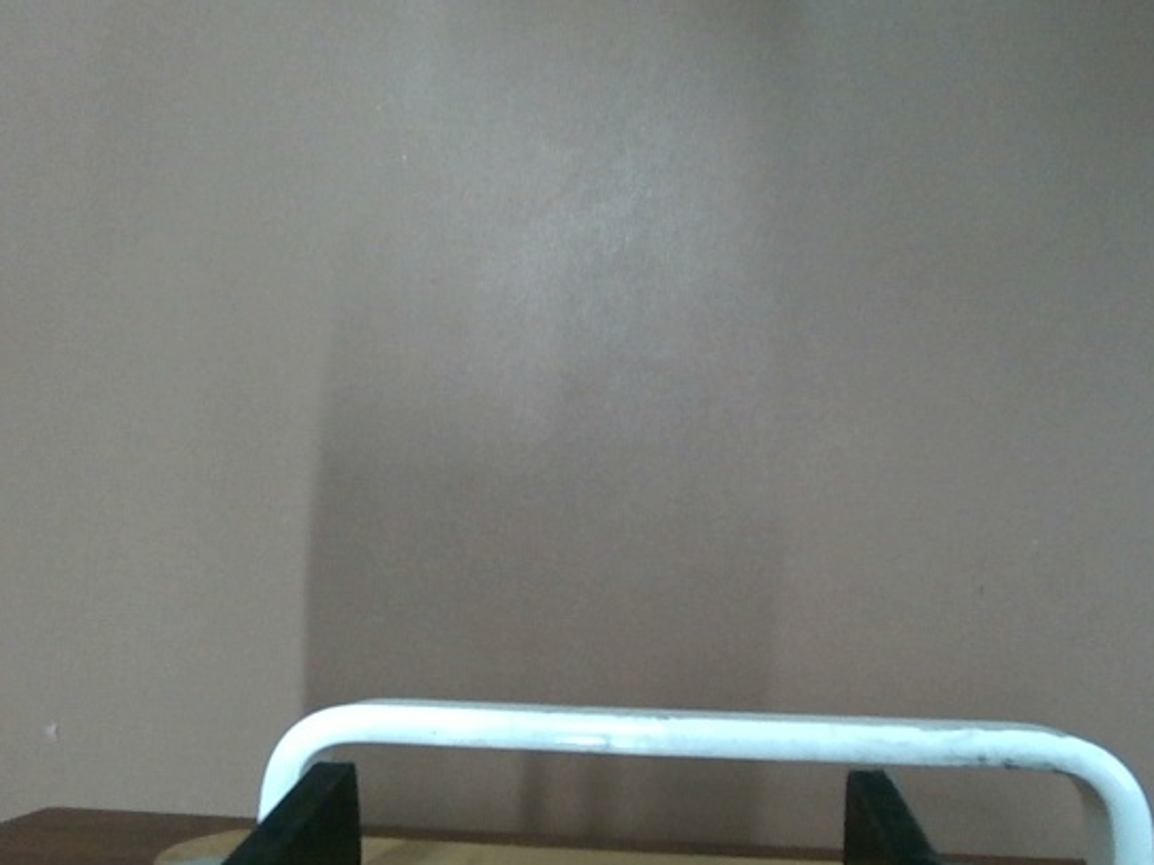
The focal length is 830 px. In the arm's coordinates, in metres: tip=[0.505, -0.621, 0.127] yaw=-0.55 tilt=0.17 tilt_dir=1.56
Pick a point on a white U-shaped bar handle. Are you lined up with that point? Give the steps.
White U-shaped bar handle: pixel (1123, 848)
Spot straight below the gripper: (657, 691)
Error right in the image ~ 0.098 m
Error up in the image ~ -0.005 m
Image right, in the arm's axes = (cos(yaw), sin(yaw)) = (cos(-0.55), sin(-0.55)) = (0.853, -0.523)
Image up, in the arm's axes = (-sin(yaw), cos(yaw)) = (0.523, 0.853)
Move = error right * image right + error up * image up = 0.098 * (0.853, -0.523) + (-0.005) * (0.523, 0.853) = (0.081, -0.056) m
Target = tip + move = (0.505, -0.621) + (0.081, -0.056) = (0.586, -0.677) m
Length of the move = sqrt(0.081**2 + (-0.056)**2) = 0.098 m
Lined up (within 0.02 m)? 0.098 >= 0.02, so no
